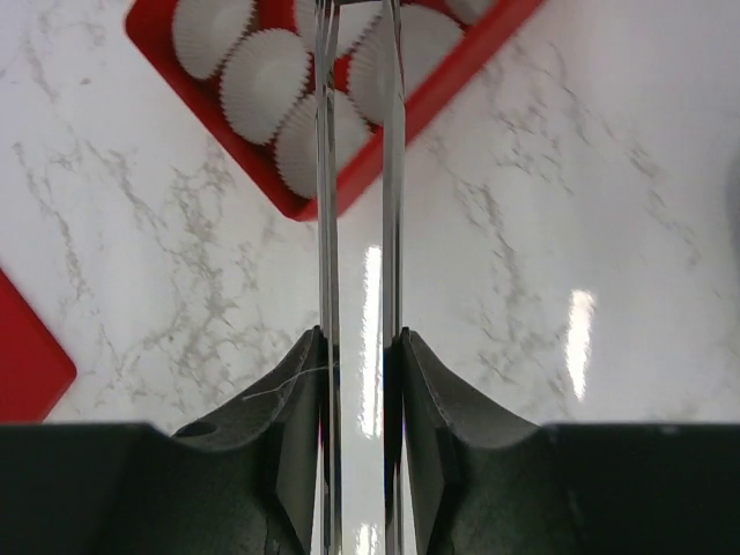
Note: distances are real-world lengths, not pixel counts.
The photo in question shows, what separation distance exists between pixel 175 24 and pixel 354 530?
43.4 cm

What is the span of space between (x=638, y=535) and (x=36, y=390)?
603 mm

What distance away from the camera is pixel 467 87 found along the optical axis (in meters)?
0.309

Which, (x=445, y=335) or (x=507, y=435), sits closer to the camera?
(x=507, y=435)

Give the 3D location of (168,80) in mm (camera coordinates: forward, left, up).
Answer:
(311, 139, 138)

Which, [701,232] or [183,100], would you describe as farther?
[183,100]

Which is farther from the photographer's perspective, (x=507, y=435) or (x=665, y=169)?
(x=665, y=169)

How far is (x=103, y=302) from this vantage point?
445mm

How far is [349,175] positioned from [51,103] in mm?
347

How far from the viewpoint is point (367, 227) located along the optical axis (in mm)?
346

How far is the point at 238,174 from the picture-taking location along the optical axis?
0.377 meters

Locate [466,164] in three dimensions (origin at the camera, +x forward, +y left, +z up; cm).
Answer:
(31.7, -6.9, 8.0)

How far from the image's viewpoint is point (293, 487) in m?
0.080

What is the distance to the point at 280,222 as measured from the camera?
14.57 inches

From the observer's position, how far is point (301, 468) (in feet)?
0.291

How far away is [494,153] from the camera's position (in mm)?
310

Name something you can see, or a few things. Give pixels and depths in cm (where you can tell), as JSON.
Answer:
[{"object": "metal tweezers", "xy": [326, 174]}, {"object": "paper cups", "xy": [264, 81], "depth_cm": 32.8}]

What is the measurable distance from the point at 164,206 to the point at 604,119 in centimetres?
35.6
